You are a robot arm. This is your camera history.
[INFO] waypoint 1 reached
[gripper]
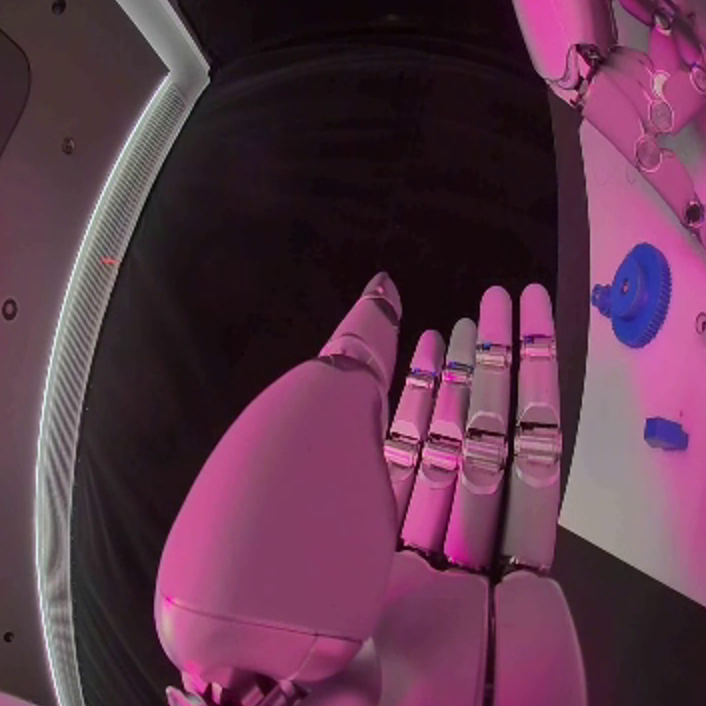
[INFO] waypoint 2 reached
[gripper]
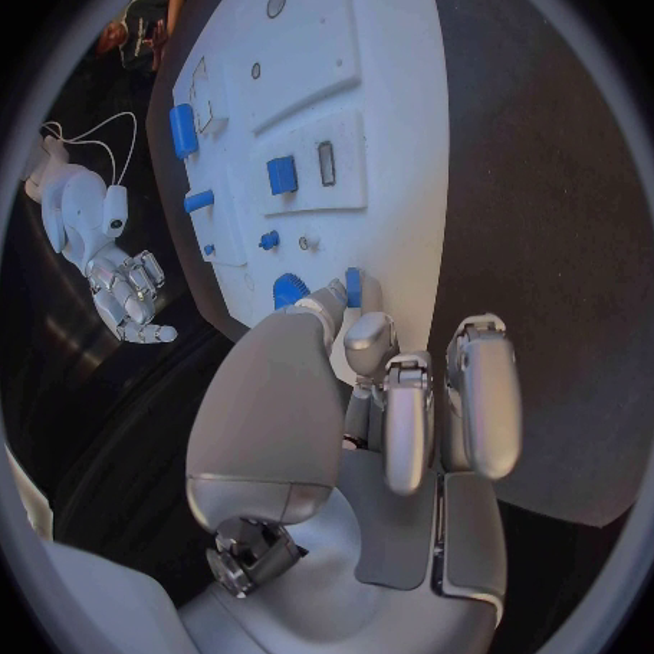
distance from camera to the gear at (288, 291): 20.8 cm
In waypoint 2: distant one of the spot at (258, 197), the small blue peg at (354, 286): the spot at (258, 197)
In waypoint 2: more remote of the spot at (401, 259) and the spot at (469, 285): the spot at (401, 259)
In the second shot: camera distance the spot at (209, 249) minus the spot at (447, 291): 15.3 cm
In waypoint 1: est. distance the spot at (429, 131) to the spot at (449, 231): 29.1 cm
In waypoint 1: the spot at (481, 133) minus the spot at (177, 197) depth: -33.9 cm
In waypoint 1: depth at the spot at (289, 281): 66.6 cm
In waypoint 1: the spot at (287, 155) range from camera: 79.2 cm
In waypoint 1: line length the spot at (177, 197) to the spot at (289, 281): 76.7 cm
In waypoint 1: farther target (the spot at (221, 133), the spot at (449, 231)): the spot at (221, 133)
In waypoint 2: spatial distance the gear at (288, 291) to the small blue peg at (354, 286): 9.0 cm
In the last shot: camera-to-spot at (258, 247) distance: 23.1 cm
